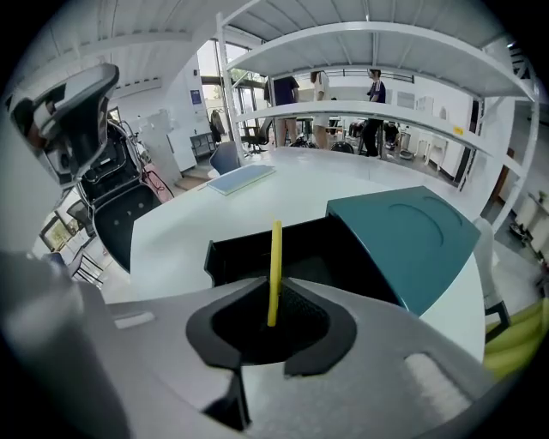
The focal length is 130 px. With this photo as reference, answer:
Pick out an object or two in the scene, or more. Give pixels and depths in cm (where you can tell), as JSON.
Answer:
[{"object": "lid", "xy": [413, 240]}, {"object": "thin yellow stick", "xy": [275, 266], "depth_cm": 10.8}, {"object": "box", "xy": [343, 253]}]

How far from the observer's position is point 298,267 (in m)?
0.179

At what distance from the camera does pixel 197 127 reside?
296.3cm

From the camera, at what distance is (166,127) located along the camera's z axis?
230.2cm

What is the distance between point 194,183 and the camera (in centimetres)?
228.7

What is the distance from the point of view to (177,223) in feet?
0.946

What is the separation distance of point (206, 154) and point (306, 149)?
3.458 metres

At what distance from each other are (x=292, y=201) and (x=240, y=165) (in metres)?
0.940

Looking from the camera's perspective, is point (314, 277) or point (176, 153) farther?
point (176, 153)

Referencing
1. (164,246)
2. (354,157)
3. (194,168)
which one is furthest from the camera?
(194,168)

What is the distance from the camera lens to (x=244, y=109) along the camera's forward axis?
380.6 cm

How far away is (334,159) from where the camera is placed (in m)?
0.919

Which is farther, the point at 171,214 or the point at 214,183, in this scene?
the point at 214,183

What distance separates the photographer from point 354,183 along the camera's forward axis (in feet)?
1.141

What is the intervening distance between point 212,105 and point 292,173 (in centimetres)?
460.1

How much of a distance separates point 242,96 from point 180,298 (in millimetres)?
5616

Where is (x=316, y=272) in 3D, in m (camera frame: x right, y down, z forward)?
(0.057, 0.079, 0.170)

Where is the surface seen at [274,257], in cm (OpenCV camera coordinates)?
(-0.1, 3.6, 11.1)
